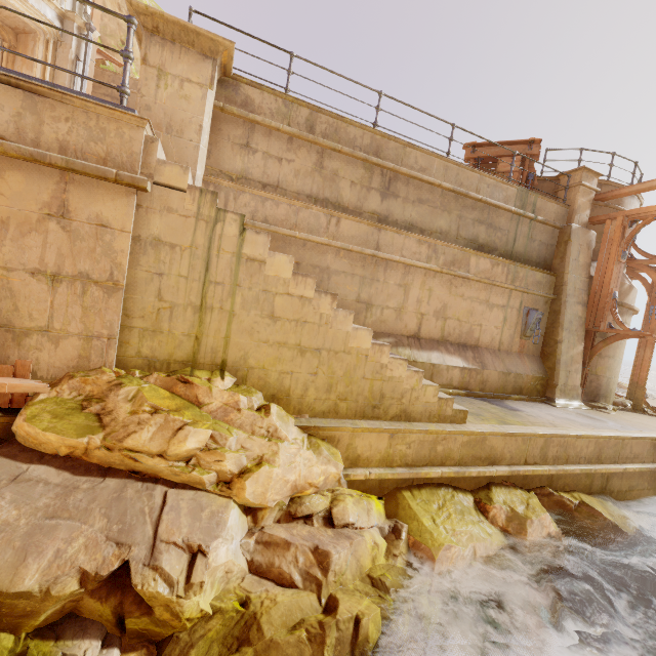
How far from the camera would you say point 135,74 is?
1612 centimetres

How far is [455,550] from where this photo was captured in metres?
4.50

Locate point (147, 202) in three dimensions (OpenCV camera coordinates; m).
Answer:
(-2.10, -1.46, 3.80)

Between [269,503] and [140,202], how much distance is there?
12.7 ft

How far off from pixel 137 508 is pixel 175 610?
3.13ft

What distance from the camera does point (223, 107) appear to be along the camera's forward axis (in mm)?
6391

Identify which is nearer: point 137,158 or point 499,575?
point 137,158

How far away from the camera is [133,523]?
3.06 m

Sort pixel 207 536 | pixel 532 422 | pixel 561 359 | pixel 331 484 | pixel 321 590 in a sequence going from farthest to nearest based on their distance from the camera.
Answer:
pixel 561 359 → pixel 532 422 → pixel 331 484 → pixel 321 590 → pixel 207 536

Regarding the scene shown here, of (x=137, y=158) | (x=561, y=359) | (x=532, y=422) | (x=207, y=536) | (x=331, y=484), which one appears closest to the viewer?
(x=207, y=536)

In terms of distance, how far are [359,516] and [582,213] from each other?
10874 millimetres

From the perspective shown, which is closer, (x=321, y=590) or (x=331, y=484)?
(x=321, y=590)

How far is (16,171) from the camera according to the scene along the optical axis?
11.0ft

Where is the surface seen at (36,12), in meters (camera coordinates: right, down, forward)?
(-9.27, -10.01, 10.42)

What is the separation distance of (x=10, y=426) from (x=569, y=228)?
12.7 meters

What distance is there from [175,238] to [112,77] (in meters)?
15.5

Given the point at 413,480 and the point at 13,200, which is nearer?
the point at 13,200

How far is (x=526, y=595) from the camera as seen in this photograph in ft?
17.0

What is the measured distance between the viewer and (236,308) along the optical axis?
4266mm

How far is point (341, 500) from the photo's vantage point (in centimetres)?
443

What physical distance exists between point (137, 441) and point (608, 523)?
808 cm

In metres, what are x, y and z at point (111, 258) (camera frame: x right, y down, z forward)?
(-2.44, -0.78, 3.70)

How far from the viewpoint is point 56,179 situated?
3457mm
